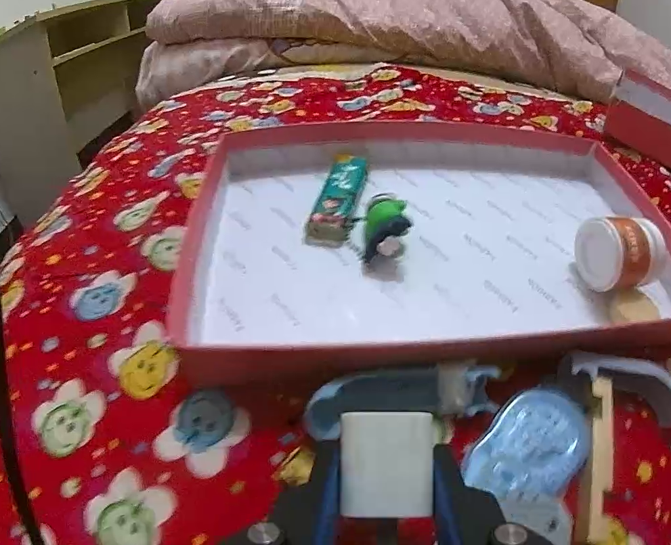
> From this vantage point, how far off is pixel 609,184 (centimetres)? No need to be exact. Tell me briefly.
Looking through the camera, pixel 609,184 is about 26 cm away.
> In this image, which is closer: pixel 41,340 or pixel 196,536? Use a full sentence.
Of the two, pixel 41,340 and pixel 196,536, the one nearest the camera is pixel 196,536.
> how far pixel 330,28 from pixel 649,164
(in centimetres) No need to be exact. Use a full sentence.
Measured in 3D, the distance from pixel 330,28 to pixel 649,164 is 54 cm.
> Along the viewing direction, how far away is pixel 330,28 (centimetres)? No need to be exact. Tell me briefly.
In camera coordinates, pixel 330,28 has a depth of 64 cm.
> Camera-to-pixel 451,312 range (centimetres)? No need to be exact. Tell me briefly.
The photo places pixel 451,312 at a depth of 19 cm.
> Distance from pixel 609,184 to pixel 407,462 (centimetres)? No need to be exact. Use a full sentence.
A straight line from pixel 407,462 to pixel 609,184 would be 28 cm long.
> Need the farther of pixel 649,164 and pixel 407,462 from the camera. Use a full sentence.
Comparing pixel 407,462 and pixel 649,164, the more distant object is pixel 649,164.
